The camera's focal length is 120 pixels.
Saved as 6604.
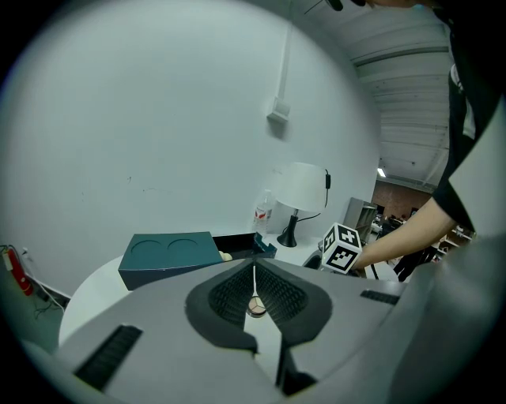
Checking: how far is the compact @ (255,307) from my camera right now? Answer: About 8.3 in.
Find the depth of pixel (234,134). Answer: That's 16.3 in.
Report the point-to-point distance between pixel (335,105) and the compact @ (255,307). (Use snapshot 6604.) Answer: Best guess: 44.6 in.
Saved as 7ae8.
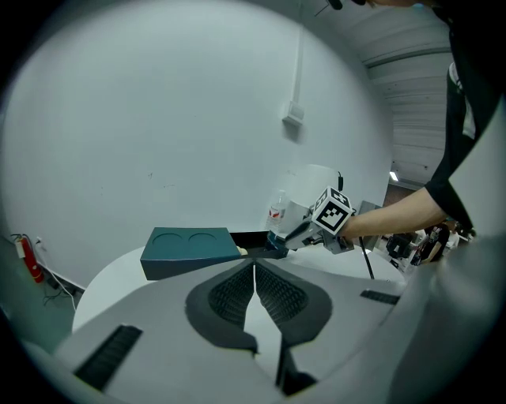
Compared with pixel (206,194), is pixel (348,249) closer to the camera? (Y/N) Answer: Y
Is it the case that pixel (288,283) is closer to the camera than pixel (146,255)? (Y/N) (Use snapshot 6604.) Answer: Y
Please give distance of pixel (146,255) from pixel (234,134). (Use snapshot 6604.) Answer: Just about 18.5 in.
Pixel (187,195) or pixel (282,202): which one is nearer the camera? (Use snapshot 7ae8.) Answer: Pixel (187,195) is nearer the lens.
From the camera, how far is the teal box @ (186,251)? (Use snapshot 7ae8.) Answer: Its depth is about 10.3 in.
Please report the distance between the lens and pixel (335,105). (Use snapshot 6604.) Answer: About 23.2 in.
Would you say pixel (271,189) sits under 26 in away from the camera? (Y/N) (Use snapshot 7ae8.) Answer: Y
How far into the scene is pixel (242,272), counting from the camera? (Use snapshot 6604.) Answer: 3.5 in from the camera.
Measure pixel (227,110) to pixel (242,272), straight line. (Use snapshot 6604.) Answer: Around 19.5 in, point to point.
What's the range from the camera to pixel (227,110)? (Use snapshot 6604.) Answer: Close to 14.7 in.
